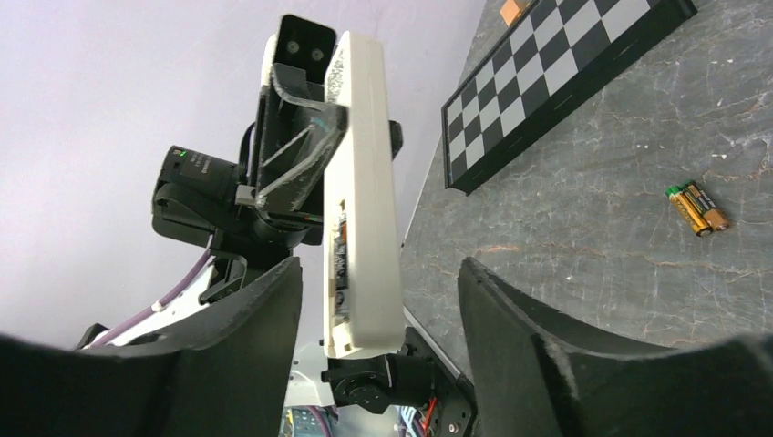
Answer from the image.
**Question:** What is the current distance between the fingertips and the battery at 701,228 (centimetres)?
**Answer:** 25.1

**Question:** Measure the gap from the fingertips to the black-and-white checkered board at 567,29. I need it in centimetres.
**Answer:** 38.1

